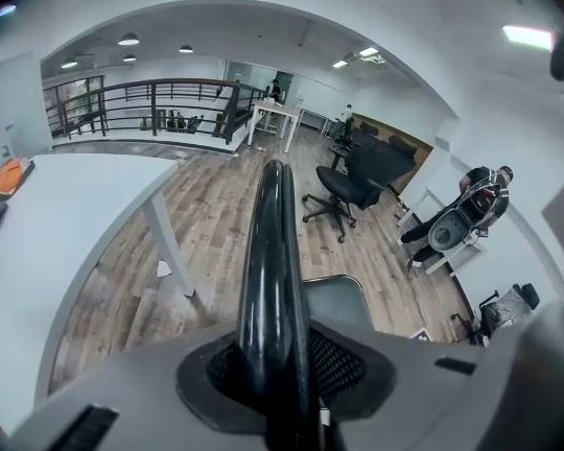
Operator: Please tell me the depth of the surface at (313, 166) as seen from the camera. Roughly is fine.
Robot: I'd say 2.93m.
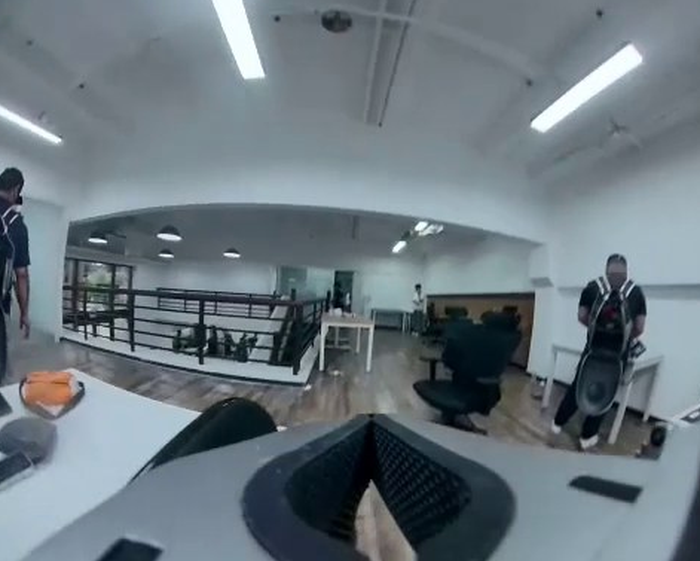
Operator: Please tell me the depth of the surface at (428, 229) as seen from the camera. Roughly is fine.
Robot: I'd say 5.13m.
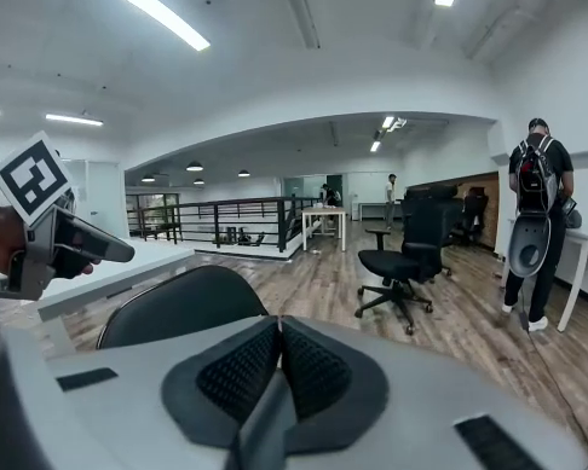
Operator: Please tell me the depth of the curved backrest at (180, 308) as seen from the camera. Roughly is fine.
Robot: I'd say 0.31m.
